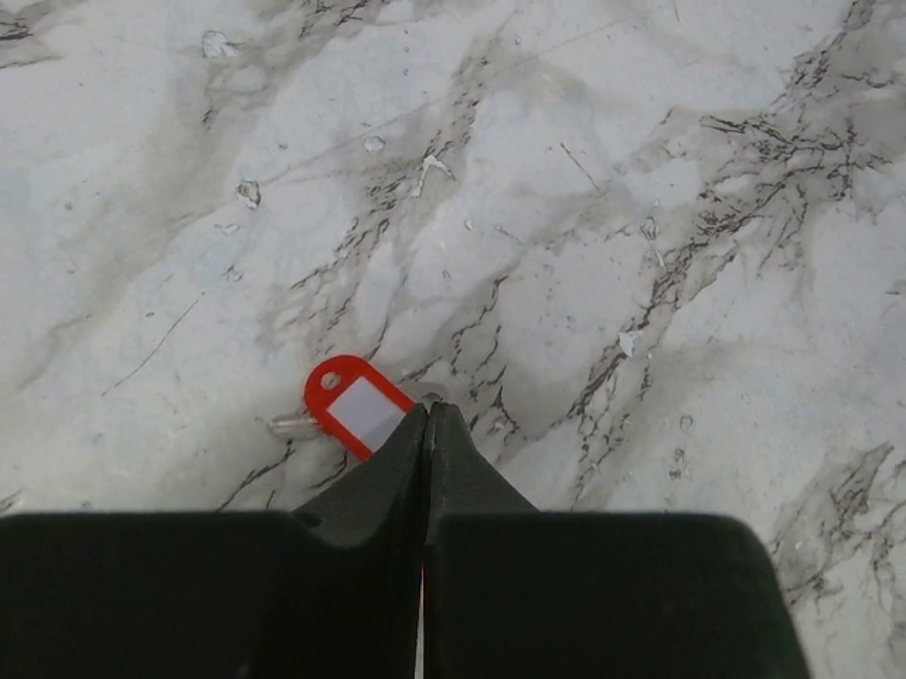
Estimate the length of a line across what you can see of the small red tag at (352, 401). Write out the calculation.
Actual size ≈ 2.3 cm
Endpoints: (327, 431), (377, 372)
Size in pixels = √((377 - 327)² + (431 - 372)²) = 77 px
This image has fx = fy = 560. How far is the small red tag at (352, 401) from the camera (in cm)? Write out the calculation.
Depth = focal length × actual size / size in pixels = 560 × 2.3 / 77 = 16.7 cm
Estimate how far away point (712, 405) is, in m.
0.20
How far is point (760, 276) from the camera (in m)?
0.22
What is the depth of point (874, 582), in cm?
22.1
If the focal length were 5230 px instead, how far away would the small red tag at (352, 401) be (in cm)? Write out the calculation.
Depth = focal length × actual size / size in pixels = 5230 × 2.3 / 77 = 156.2 cm
